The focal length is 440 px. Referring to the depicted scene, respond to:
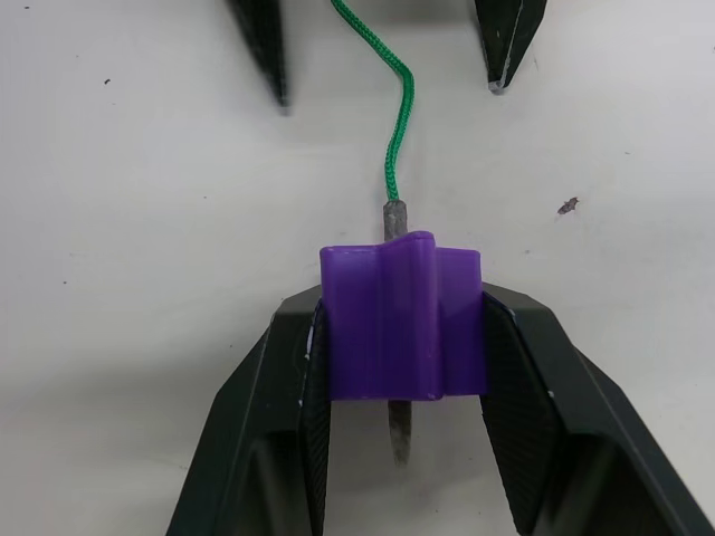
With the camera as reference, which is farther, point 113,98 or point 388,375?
point 113,98

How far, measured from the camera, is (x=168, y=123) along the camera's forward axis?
0.112 m

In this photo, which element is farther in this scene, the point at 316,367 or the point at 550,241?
the point at 550,241

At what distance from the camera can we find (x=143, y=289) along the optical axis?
101 mm

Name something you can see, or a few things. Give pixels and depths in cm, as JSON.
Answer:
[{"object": "small purple plastic block", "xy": [402, 322], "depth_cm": 7.9}]

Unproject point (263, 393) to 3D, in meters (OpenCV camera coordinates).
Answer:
(-0.014, 0.019, 0.063)

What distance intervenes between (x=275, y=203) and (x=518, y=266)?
0.211ft

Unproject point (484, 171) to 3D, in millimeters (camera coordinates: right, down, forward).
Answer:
(35, -25, 119)

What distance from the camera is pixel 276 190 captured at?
4.36 inches

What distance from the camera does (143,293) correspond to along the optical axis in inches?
3.98

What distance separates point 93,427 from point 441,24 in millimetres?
137

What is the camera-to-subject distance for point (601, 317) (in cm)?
11.4

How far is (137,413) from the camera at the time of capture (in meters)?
0.095

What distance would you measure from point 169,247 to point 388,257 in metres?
0.055

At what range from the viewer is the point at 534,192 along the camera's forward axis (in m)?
0.120

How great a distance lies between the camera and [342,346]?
0.270ft

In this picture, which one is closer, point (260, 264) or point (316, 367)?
point (316, 367)

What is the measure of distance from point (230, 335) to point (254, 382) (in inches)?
1.52
